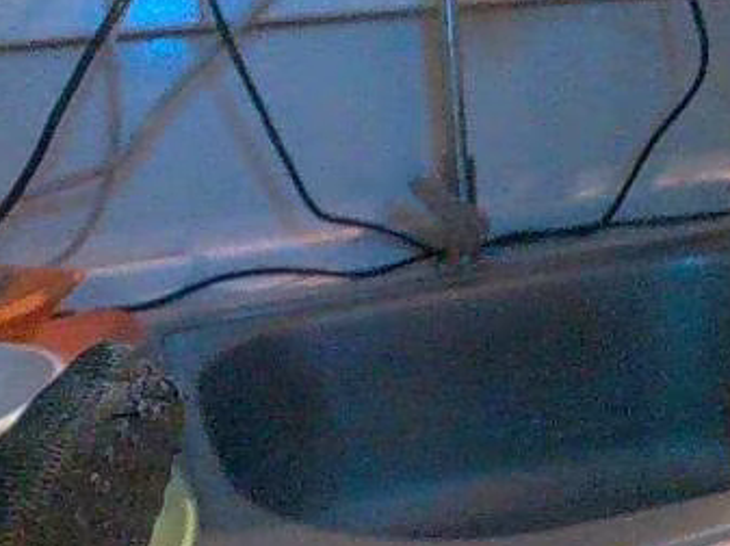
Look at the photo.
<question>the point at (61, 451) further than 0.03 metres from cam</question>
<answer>yes</answer>
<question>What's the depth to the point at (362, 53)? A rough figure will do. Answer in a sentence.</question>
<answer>The camera is 0.65 metres from the point at (362, 53).</answer>
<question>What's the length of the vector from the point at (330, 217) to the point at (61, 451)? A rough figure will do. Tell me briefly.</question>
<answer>Close to 0.57 metres.</answer>
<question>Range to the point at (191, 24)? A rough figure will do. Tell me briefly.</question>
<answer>Depth: 0.61 metres.</answer>
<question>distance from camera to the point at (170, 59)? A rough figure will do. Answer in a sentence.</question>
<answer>It's about 0.62 metres away.</answer>
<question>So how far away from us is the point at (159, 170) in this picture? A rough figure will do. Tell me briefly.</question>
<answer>Depth: 0.64 metres.</answer>
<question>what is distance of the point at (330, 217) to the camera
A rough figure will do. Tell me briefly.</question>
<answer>Looks like 0.64 metres.</answer>
